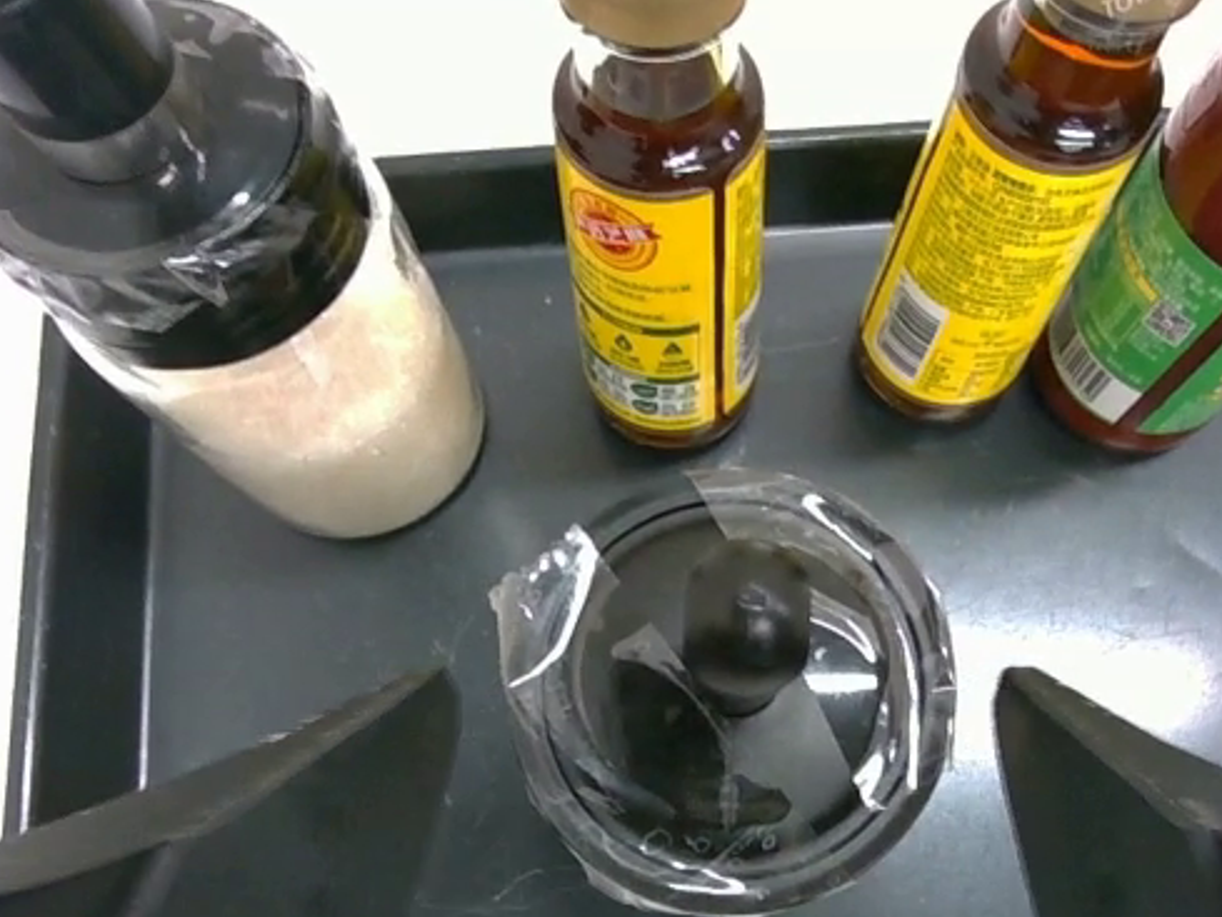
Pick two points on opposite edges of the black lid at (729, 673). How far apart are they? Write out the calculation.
Physical size ≈ 6.2 cm
Endpoints: (685, 479), (784, 907)
Size in the image = sqrt((784 - 685)^2 + (907 - 479)^2) = 439 px
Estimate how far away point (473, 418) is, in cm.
24.3
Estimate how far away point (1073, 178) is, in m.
0.172
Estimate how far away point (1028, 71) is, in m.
0.162
